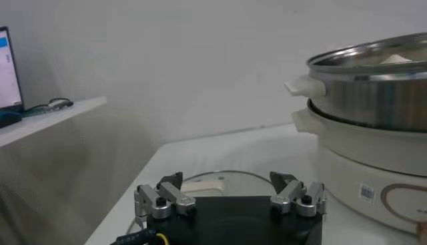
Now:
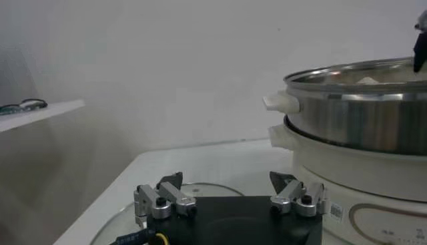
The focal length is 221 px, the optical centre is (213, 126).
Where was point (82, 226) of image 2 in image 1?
[117, 215]
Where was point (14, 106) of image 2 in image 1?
[43, 106]
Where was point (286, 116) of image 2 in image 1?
[310, 101]
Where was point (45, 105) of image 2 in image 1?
[71, 104]
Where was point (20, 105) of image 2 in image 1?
[49, 105]
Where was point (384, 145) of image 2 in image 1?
[418, 124]
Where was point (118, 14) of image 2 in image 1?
[132, 10]
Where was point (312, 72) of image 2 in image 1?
[336, 53]
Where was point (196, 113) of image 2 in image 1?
[214, 103]
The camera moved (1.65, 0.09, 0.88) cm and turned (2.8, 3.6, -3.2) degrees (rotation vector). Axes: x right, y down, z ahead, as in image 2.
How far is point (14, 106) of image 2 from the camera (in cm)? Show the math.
In image 1: (43, 106)
Lens distortion: small
With the camera's turn undone = (43, 106) rotated by (-2.8, -3.6, 3.2) degrees = (22, 106)
Parallax in x = 22 − 14 = 8 px, too small to triangulate
Depth ≈ 55.8 cm
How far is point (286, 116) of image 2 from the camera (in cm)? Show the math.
In image 1: (310, 101)
Lens distortion: small
With the camera's turn undone = (310, 101) rotated by (-2.8, -3.6, 3.2) degrees = (294, 117)
Parallax in x = 294 − 286 = 8 px, too small to triangulate
Depth ≈ 36.0 cm
